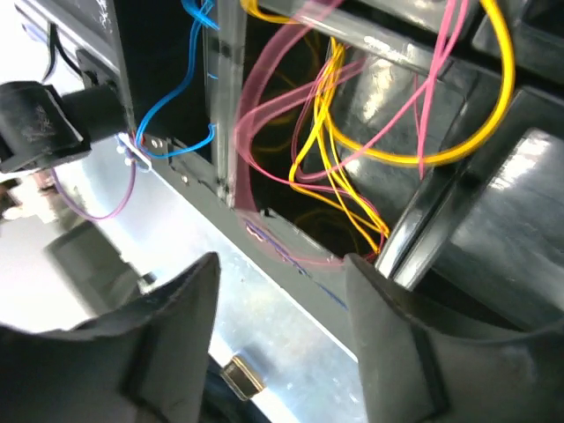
Relative to the camera, the point at (x=70, y=104) sits at a depth of 38.5 cm.
The point at (x=207, y=241) lies at a distance from the point at (x=419, y=408) of about 44.1 cm.
Between the point at (x=207, y=241) and the point at (x=521, y=257), the one more in the foreground is the point at (x=521, y=257).
Comparing how far the point at (x=355, y=63) and the point at (x=398, y=314) are from the camera, the nearer is the point at (x=398, y=314).
